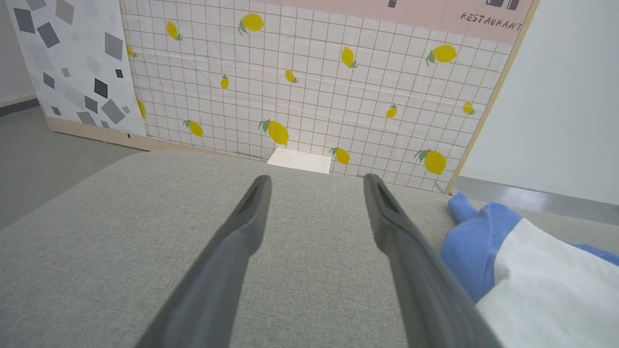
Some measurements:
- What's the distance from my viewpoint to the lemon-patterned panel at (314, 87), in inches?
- approximately 31.4 in
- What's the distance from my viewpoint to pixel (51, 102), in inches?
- approximately 39.9 in
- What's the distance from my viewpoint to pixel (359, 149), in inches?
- approximately 34.7 in
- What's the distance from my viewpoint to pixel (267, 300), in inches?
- approximately 7.6 in
